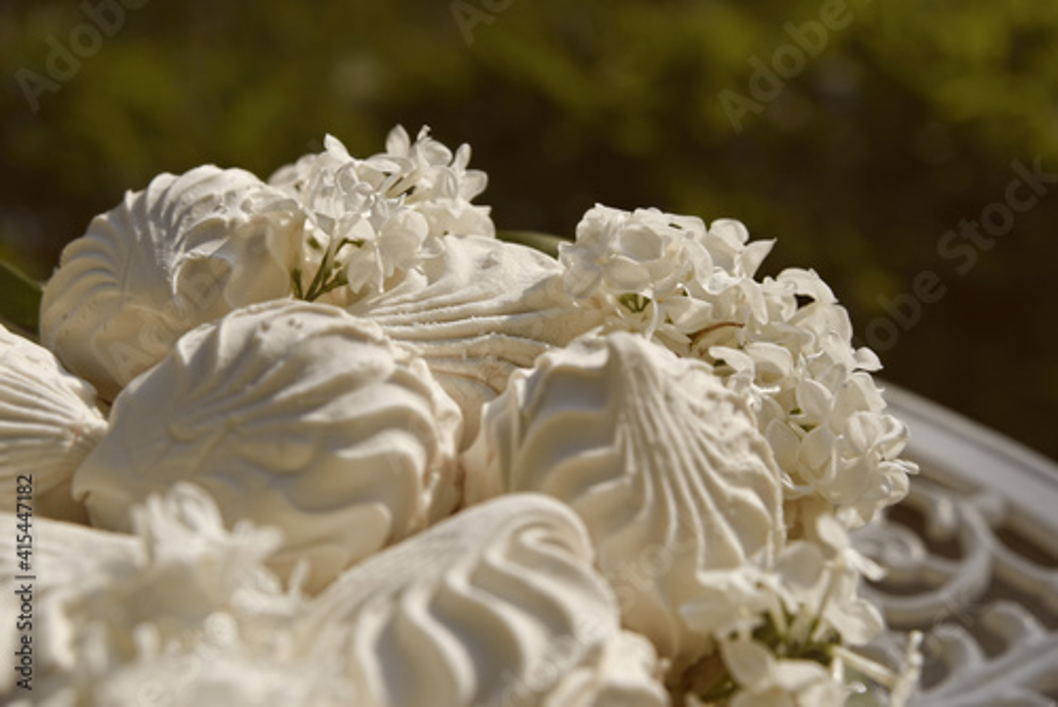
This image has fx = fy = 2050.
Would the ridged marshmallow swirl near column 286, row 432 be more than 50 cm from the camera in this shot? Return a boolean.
false
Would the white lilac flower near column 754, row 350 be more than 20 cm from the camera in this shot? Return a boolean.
true
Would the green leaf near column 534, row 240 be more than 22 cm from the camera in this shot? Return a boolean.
true
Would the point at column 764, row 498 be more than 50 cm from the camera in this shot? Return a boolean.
false
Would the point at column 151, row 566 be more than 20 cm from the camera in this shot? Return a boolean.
true
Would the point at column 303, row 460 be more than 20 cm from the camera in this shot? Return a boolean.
true
